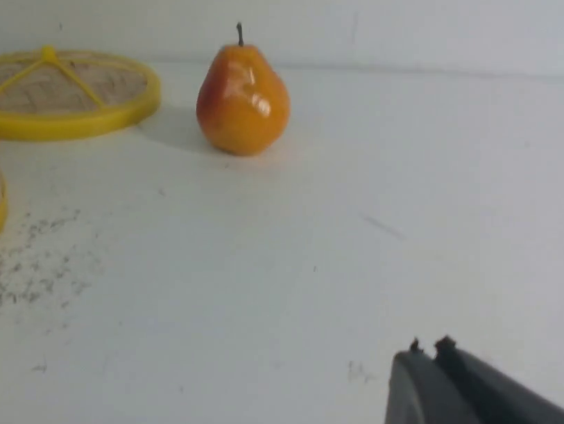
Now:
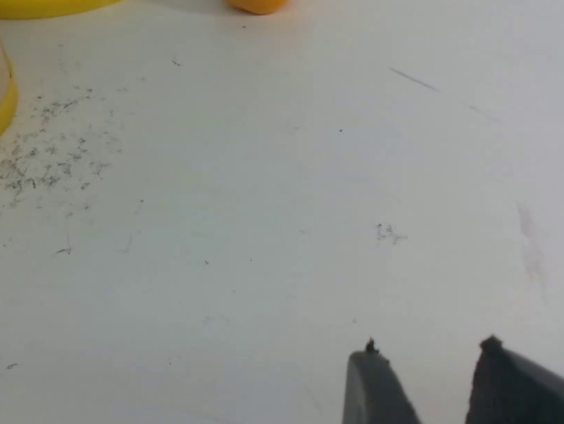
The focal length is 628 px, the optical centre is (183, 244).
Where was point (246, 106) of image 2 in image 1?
[225, 237]
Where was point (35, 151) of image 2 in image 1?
[18, 266]
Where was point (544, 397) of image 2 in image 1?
on the gripper
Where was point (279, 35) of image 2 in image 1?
[258, 174]
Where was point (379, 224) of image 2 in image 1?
[349, 363]
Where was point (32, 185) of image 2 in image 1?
[12, 300]
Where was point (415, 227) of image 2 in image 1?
[383, 368]
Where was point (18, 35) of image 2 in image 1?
[12, 155]
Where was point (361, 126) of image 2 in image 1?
[332, 265]
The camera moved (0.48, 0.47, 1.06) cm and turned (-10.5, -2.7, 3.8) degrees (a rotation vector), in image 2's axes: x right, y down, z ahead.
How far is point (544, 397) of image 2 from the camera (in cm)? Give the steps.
Match in image 1: it moves with the camera, so can't triangulate
Depth ≈ 9.1 cm
